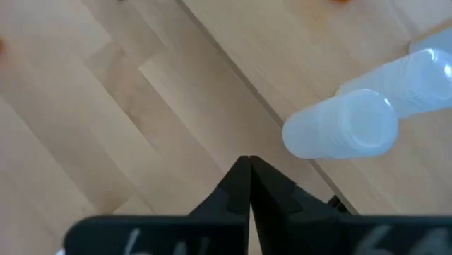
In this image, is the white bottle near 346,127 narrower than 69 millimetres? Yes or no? Yes.
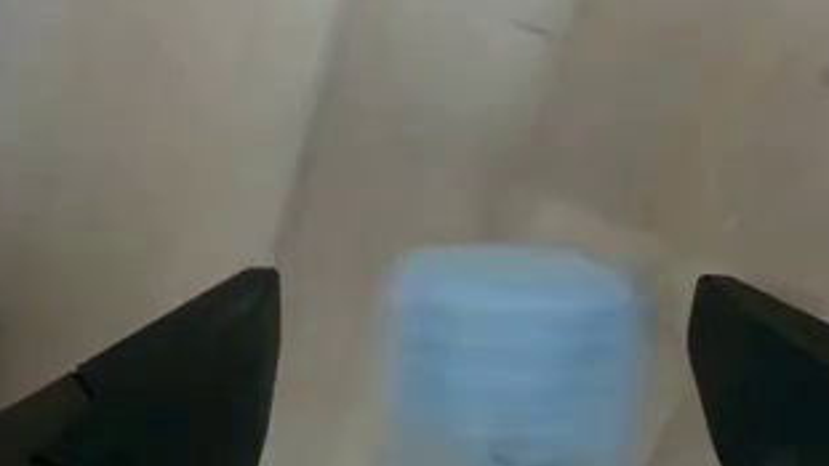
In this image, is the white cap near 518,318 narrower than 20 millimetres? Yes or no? No.
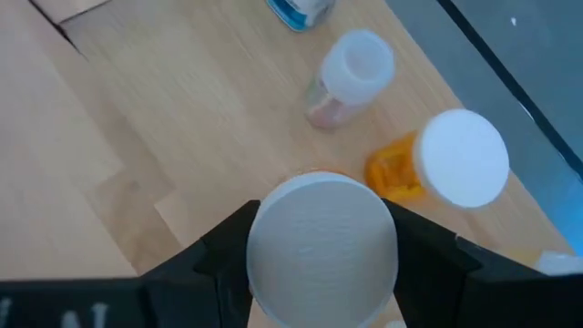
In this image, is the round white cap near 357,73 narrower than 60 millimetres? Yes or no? Yes.
